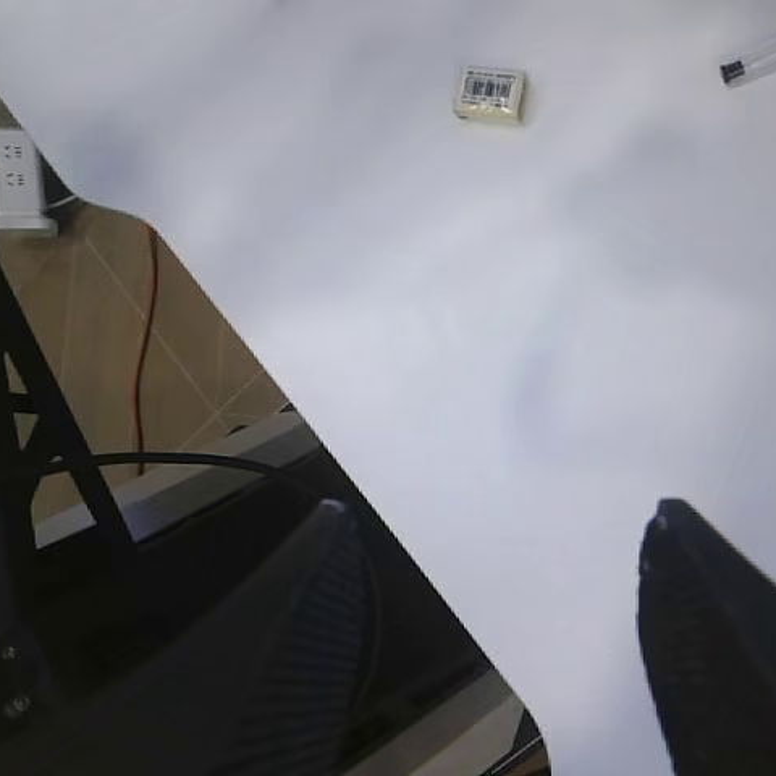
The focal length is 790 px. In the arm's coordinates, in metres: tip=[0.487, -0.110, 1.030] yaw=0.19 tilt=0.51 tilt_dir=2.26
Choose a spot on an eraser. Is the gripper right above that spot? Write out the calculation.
Eraser: pixel (492, 91)
Spot straight below the gripper: (625, 421)
Gap right in the picture ≈ -0.062 m
Gap up in the picture ≈ 0.156 m
Picture right, in the arm's axes = (cos(yaw), sin(yaw)) = (cos(0.19), sin(0.19)) = (0.982, 0.189)
Picture up, in the arm's axes = (-sin(yaw), cos(yaw)) = (-0.189, 0.982)
Move = gap right × picture right + gap up × picture up = -0.062 × (0.982, 0.189) + 0.156 × (-0.189, 0.982) = (-0.090, 0.141) m
Goal = tip + move = (0.487, -0.110) + (-0.090, 0.141) = (0.397, 0.031) m
Distance to move = √((-0.090)² + 0.141²) = 0.167 m
Lined up (within 0.02 m)? 0.167 ≥ 0.02, so no
